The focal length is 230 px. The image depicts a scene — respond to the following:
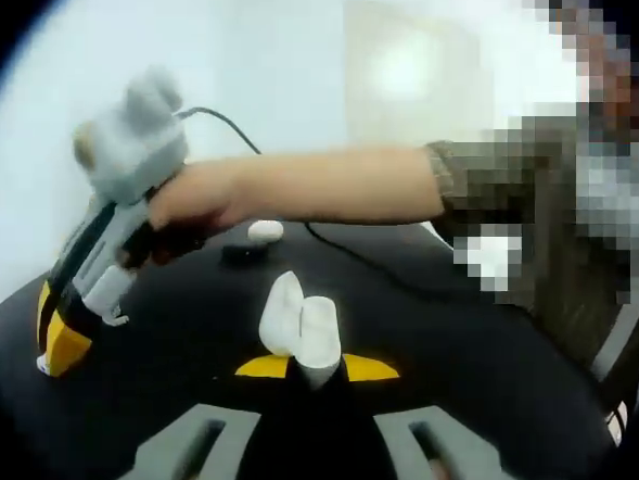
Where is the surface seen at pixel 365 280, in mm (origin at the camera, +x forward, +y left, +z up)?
(219, -44, -39)

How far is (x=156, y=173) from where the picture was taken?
0.102 m

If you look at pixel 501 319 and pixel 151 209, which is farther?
pixel 501 319

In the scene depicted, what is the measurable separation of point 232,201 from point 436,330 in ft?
0.578

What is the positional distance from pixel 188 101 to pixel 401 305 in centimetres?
82.9

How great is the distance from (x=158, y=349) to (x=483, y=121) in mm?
1009

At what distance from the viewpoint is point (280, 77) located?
0.662 m

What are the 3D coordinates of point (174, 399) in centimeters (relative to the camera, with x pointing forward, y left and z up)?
(7.8, 7.5, -8.0)

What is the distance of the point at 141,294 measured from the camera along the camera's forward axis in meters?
0.167

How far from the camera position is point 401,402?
6.3cm

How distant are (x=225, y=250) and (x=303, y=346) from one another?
0.738 feet

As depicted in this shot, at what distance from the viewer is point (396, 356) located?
0.120m

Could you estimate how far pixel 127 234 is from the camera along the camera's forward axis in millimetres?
91

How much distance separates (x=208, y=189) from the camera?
13.7cm

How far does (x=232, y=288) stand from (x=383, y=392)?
16.4cm

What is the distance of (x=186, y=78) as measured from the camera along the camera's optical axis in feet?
1.663

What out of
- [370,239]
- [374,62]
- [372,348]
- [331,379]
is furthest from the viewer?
[374,62]

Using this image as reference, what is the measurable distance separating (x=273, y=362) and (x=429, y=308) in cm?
13.3

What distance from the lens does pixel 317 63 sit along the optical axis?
2.068 ft

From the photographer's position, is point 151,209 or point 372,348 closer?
point 151,209

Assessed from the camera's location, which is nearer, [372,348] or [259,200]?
[372,348]

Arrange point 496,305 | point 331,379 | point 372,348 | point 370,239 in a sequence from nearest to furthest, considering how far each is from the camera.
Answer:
point 331,379
point 372,348
point 496,305
point 370,239

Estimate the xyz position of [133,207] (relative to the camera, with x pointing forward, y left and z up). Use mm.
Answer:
(95, 102, 19)
